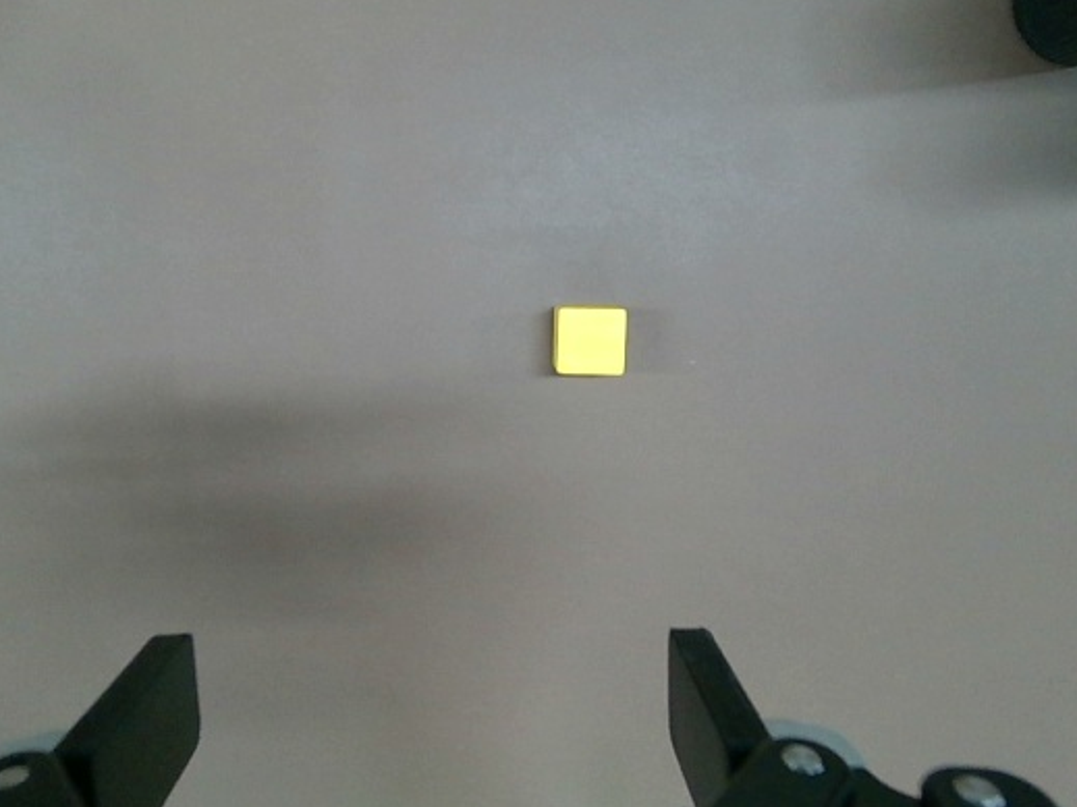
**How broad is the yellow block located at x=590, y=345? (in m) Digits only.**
0.060

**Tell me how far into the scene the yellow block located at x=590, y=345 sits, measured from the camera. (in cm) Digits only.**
61.5

